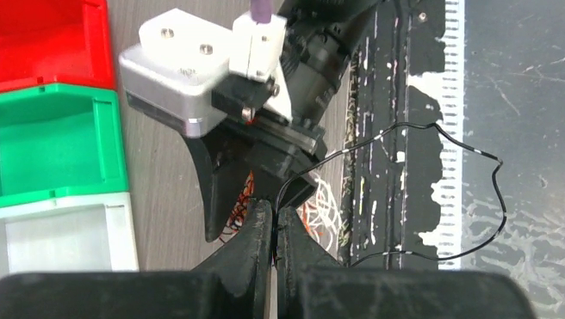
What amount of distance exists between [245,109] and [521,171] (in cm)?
42.0

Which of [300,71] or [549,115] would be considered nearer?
[300,71]

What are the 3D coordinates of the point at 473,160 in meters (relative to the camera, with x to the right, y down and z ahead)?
(0.227, 0.001, 0.444)

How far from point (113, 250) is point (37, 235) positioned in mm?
125

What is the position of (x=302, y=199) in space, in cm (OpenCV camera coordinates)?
(1.5, 3.0, 28.1)

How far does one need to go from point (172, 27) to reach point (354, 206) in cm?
33.7

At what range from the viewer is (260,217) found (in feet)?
0.410

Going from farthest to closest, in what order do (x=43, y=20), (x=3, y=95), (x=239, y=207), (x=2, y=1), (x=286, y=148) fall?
(x=43, y=20)
(x=2, y=1)
(x=3, y=95)
(x=239, y=207)
(x=286, y=148)

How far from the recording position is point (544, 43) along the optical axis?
0.459m

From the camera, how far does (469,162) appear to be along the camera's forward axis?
44.4cm

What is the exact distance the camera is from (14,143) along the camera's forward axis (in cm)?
46.1

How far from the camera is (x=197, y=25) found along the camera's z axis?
6.11 inches

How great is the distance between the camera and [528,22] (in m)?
0.462

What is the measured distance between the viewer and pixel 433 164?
444 millimetres

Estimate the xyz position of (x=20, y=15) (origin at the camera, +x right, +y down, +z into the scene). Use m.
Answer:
(-0.317, -0.174, 0.444)

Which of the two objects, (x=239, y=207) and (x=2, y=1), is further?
(x=2, y=1)

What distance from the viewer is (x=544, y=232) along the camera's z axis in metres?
0.431

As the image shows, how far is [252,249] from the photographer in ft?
0.311

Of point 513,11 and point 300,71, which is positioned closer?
point 300,71

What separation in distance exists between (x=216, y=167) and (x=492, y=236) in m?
0.359

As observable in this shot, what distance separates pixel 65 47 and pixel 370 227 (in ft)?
1.465

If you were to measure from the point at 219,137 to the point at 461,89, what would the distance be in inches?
13.91

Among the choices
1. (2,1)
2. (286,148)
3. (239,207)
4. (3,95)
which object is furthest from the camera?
(2,1)
